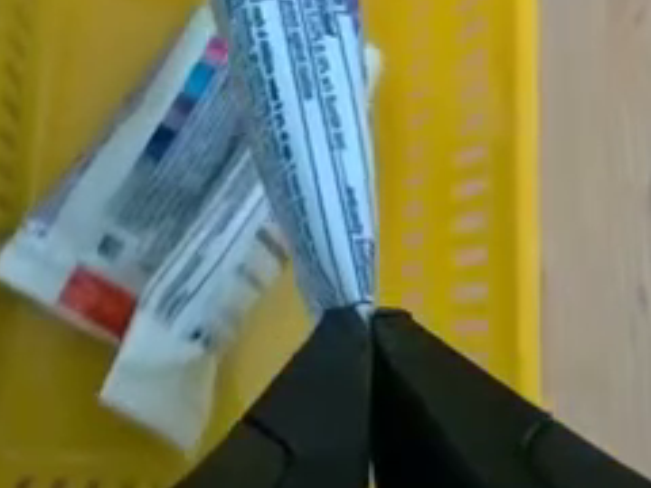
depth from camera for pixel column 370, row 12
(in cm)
22.4 cm.

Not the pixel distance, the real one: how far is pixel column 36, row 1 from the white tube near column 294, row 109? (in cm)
Roughly 10.8 cm.

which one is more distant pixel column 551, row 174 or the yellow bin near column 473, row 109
I'd go with pixel column 551, row 174.

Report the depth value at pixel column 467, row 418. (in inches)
I'd say 3.0 in.

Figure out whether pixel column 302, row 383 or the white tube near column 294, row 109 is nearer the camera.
Pixel column 302, row 383 is closer.

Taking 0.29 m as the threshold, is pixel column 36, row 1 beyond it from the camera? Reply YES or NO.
NO

